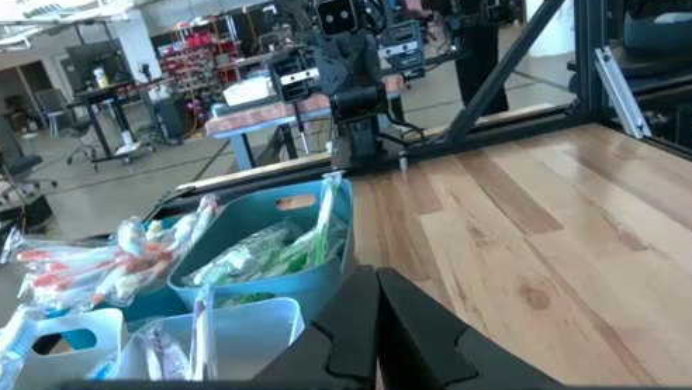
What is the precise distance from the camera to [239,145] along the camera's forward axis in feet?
6.01

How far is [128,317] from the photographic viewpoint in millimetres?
385

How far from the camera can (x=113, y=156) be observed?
446.2 cm

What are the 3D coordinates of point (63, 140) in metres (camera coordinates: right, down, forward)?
(-2.953, -0.573, 4.690)

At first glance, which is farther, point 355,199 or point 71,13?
point 71,13

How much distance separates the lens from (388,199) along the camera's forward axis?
0.64 m

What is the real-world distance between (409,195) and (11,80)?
5107 mm

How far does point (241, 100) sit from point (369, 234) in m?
1.50

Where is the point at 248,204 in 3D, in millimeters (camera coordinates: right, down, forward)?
(-114, 12, 530)

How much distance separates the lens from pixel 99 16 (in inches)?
168.00

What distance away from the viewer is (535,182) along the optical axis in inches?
23.04

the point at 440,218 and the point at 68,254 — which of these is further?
the point at 440,218

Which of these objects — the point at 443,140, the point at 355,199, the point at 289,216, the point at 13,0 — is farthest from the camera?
the point at 13,0

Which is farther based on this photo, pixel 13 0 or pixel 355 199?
pixel 13 0

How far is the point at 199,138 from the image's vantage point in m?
4.67

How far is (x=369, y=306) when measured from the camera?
0.270 ft

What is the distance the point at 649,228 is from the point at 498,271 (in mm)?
148

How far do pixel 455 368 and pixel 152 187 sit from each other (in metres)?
3.84

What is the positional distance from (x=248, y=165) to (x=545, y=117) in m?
1.31

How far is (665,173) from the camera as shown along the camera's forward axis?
52.2 cm

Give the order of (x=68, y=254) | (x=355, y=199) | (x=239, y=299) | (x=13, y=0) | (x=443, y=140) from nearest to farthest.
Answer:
1. (x=239, y=299)
2. (x=68, y=254)
3. (x=355, y=199)
4. (x=443, y=140)
5. (x=13, y=0)

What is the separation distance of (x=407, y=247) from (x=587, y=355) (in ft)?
0.74

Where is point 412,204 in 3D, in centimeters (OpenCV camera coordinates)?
(8.8, 1.4, 60.6)
